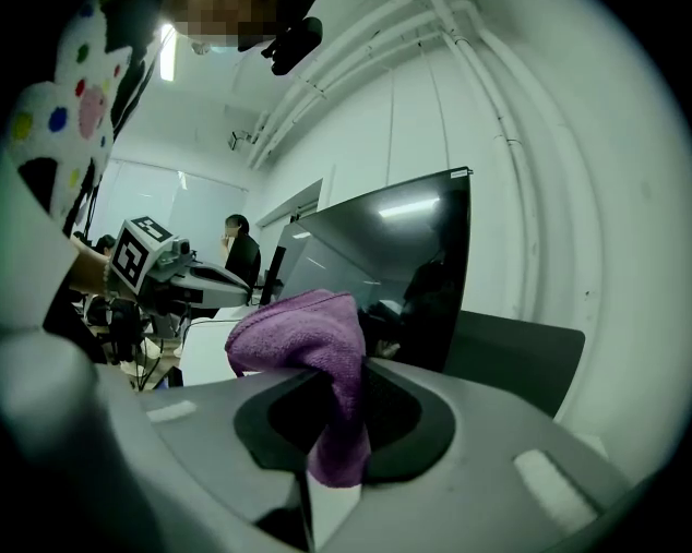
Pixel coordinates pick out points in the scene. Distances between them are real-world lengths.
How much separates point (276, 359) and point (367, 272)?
0.184 meters

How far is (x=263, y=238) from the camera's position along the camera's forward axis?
104.93 inches

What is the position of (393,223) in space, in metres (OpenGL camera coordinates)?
(0.070, 0.079, -0.234)

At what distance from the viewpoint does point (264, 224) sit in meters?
2.662

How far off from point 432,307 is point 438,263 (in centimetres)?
5.0

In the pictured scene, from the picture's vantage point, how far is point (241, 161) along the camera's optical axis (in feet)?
8.062

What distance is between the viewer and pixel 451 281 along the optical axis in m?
0.160

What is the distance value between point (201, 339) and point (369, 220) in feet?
2.330

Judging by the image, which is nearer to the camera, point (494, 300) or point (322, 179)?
point (494, 300)

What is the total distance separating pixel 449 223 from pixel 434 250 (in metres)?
0.038

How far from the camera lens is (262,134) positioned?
1.746 meters

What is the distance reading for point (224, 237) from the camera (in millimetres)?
1346

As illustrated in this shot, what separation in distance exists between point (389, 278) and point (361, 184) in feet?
2.794

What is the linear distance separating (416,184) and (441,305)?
177mm

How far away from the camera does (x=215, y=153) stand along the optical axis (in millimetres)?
2112

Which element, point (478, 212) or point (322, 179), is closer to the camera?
point (478, 212)

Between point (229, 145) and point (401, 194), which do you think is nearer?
point (401, 194)

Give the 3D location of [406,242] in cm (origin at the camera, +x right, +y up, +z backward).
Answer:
(8.1, 4.5, -21.1)

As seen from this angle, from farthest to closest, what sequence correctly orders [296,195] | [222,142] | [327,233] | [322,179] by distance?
[222,142], [296,195], [322,179], [327,233]

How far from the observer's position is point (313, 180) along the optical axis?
1.304 m

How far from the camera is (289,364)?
9.4 cm

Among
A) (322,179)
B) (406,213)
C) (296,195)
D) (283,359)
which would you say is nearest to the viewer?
(283,359)

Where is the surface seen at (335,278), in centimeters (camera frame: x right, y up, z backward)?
(-1.9, -0.4, -30.4)
